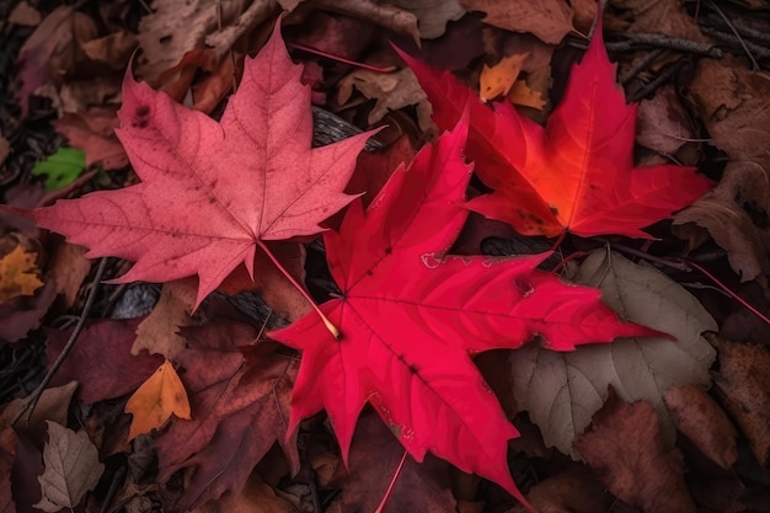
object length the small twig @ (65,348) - 6.0 centimetres
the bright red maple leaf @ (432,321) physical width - 10.0 centimetres
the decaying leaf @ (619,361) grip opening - 5.6 centimetres
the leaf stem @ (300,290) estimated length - 3.4 centimetres
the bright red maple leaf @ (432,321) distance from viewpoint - 23.3 centimetres
